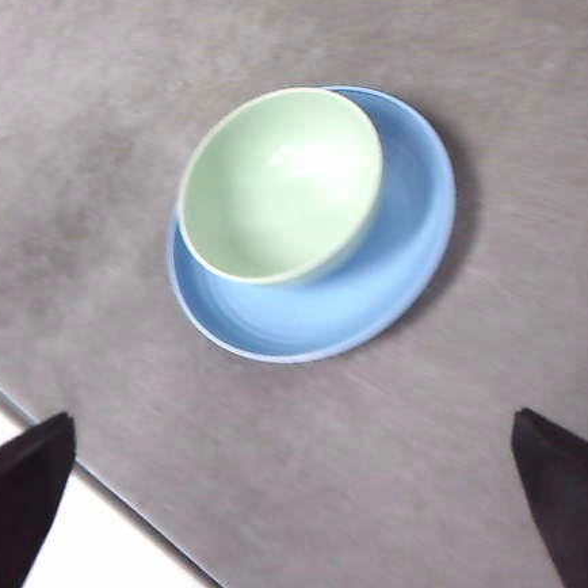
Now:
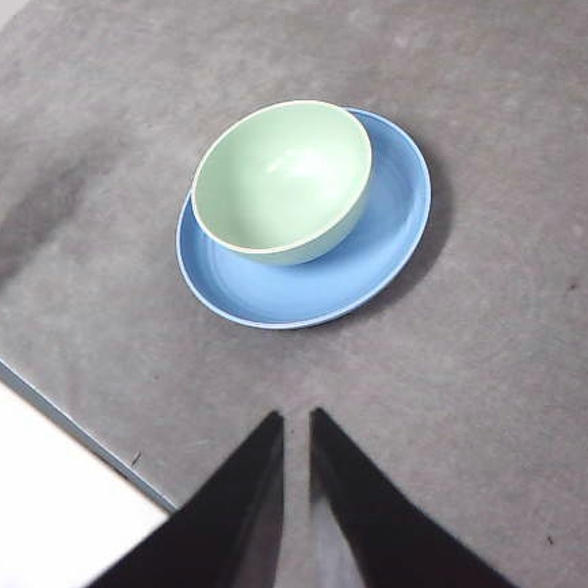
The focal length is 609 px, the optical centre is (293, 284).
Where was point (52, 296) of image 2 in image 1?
[45, 315]
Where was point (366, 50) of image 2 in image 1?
[372, 6]
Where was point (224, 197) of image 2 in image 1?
[216, 203]
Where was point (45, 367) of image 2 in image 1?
[44, 397]
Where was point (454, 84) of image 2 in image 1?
[478, 45]
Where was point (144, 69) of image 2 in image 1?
[125, 42]
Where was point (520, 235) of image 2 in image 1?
[561, 237]
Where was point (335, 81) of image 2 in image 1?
[338, 48]
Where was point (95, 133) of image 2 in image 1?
[78, 122]
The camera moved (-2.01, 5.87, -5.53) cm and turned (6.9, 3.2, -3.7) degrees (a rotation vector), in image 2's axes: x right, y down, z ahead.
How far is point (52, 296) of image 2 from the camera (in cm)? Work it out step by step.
Same point in image 1: (45, 315)
Lens distortion: small
With the camera's turn undone = (45, 315) rotated by (-6.9, -3.2, 3.7) degrees = (-3, 373)
Disparity in y = 373 − 296 = 77 px
Pixels from centre = 373 − 284 = 89 px
Depth = (focal length × move down − pixels from centre × move ahead) / disparity = (609 × 5.87 − 89 × (-5.53)) / 77 = (3574.83 − (-492.17)) / 77 = 4067 / 77 = 52.8 cm
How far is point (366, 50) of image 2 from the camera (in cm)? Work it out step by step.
Same point in image 1: (372, 6)
Lens distortion: small
With the camera's turn undone = (372, 6) rotated by (-6.9, -3.2, 3.7) degrees = (349, 96)
Disparity in y = 96 − 50 = 46 px
Pixels from centre = 96 − 284 = -188 px
Depth = (focal length × move down − pixels from centre × move ahead) / disparity = (609 × 5.87 − (-188) × (-5.53)) / 46 = (3574.83 − 1039.64) / 46 = 2535.19 / 46 = 55.1 cm
